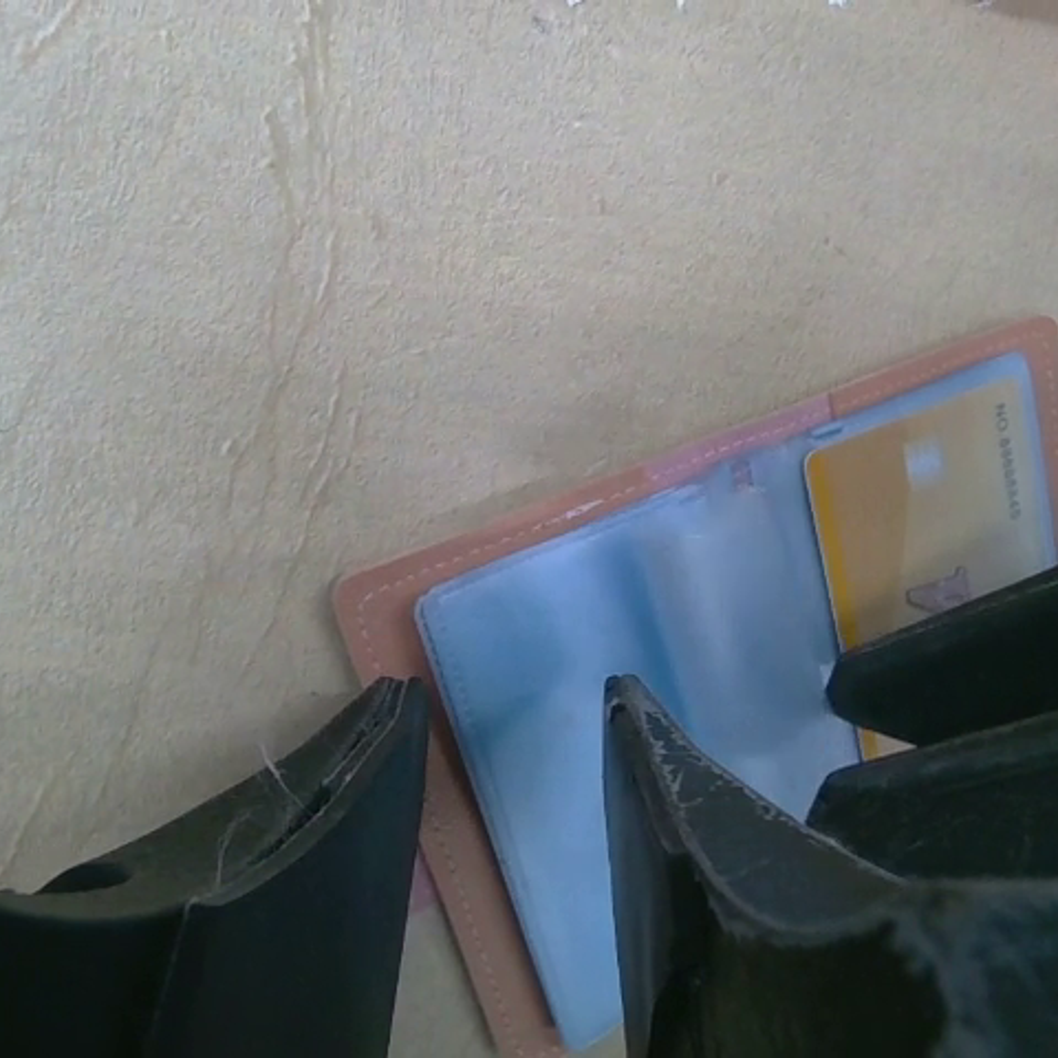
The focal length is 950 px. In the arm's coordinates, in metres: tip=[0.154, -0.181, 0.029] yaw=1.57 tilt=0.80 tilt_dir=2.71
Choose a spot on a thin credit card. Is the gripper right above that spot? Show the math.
Thin credit card: pixel (926, 490)
Where the gripper would land: (484, 678)
Error right in the picture ≈ 0.095 m
Error up in the picture ≈ 0.030 m
Picture right, in the arm's axes = (cos(yaw), sin(yaw)) = (cos(1.57), sin(1.57)) = (0.001, 1.000)
Picture up, in the arm's axes = (-sin(yaw), cos(yaw)) = (-1.000, 0.001)
Move = error right × picture right + error up × picture up = 0.095 × (0.001, 1.000) + 0.030 × (-1.000, 0.001) = (-0.030, 0.095) m
Goal = tip + move = (0.154, -0.181) + (-0.030, 0.095) = (0.124, -0.086) m
Length of the move = √((-0.030)² + 0.095²) = 0.100 m
Lined up (within 0.02 m)? 0.100 ≥ 0.02, so no
